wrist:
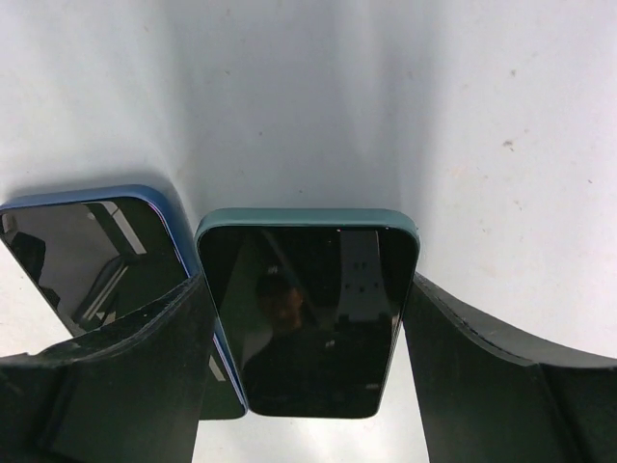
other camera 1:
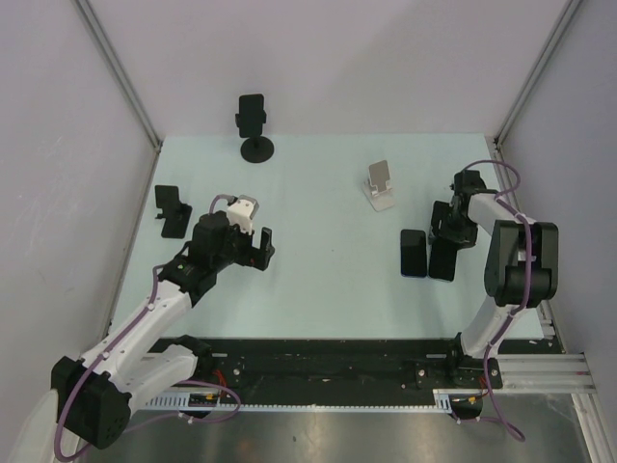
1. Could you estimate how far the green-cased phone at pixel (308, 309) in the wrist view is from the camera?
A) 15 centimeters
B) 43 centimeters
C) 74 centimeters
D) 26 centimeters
A
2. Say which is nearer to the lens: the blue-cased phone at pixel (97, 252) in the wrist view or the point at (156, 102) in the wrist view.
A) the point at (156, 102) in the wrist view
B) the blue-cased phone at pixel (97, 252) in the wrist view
A
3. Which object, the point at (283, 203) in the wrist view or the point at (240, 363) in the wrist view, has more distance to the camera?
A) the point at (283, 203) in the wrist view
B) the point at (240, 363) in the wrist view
B
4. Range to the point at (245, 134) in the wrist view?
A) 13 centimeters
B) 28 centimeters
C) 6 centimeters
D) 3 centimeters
A
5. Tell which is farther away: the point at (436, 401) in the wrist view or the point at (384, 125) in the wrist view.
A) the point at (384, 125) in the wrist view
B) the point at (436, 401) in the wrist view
A
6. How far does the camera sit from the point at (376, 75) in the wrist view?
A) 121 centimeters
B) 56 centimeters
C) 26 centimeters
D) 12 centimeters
D
